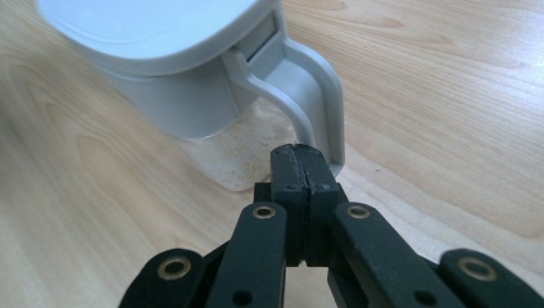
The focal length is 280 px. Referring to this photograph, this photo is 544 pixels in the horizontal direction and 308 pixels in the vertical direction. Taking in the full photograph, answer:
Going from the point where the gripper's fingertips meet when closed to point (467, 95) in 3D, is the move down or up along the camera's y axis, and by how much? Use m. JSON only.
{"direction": "up", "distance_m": 0.043}

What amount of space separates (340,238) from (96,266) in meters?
0.17

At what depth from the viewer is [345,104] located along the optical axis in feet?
0.62

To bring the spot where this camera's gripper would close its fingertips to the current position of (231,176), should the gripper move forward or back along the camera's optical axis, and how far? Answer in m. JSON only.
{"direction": "forward", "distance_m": 0.050}

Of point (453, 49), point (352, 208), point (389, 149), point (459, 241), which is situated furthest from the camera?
point (453, 49)

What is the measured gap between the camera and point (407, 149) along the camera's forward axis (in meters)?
0.17

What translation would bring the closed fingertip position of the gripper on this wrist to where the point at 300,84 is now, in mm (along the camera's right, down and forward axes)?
(1, -31, -14)

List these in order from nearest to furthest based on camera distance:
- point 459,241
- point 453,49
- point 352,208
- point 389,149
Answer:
point 352,208 → point 459,241 → point 389,149 → point 453,49

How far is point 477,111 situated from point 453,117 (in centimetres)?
1.5

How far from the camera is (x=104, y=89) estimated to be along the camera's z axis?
0.24 metres

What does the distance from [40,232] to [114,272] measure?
68mm

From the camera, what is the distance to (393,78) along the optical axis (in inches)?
7.56

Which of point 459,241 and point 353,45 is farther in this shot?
point 353,45

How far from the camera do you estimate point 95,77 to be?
0.822 feet

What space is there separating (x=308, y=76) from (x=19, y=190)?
0.23 m

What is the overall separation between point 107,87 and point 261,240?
0.24 meters

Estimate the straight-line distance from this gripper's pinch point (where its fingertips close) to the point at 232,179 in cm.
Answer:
6.1

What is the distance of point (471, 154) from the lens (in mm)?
158

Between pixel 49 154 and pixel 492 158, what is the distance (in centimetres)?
30.4

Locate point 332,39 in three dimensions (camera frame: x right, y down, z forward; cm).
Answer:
(4.9, -9.0, 22.0)

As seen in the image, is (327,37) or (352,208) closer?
(352,208)

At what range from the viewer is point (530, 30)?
19.0 cm

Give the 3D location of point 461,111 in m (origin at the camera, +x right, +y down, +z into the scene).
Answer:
(0.118, -0.027, 0.172)

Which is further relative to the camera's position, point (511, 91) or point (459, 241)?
point (511, 91)

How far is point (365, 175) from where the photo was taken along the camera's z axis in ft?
0.54

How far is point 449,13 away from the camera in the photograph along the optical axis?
0.690 ft

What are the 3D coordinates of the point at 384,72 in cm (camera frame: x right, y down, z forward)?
(8.0, -5.7, 19.6)
